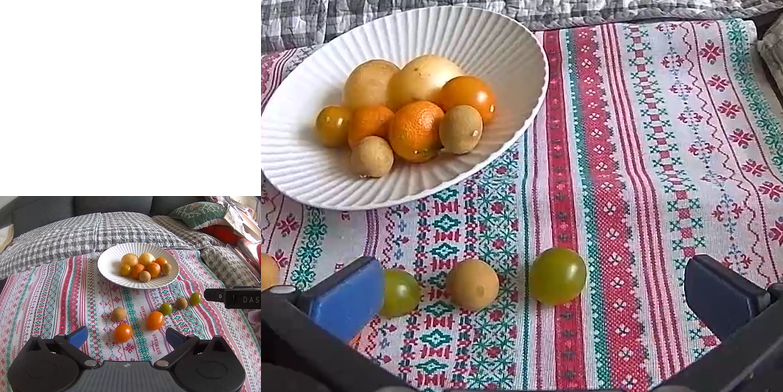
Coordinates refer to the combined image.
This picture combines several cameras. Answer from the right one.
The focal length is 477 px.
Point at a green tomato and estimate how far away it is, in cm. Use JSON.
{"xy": [557, 275], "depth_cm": 22.7}
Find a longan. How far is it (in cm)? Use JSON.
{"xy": [473, 283], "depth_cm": 23.1}
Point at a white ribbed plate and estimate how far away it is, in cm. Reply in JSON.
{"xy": [302, 157], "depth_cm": 29.8}
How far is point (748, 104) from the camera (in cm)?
32.3
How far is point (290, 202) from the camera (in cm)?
30.2
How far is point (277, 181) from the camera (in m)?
0.265
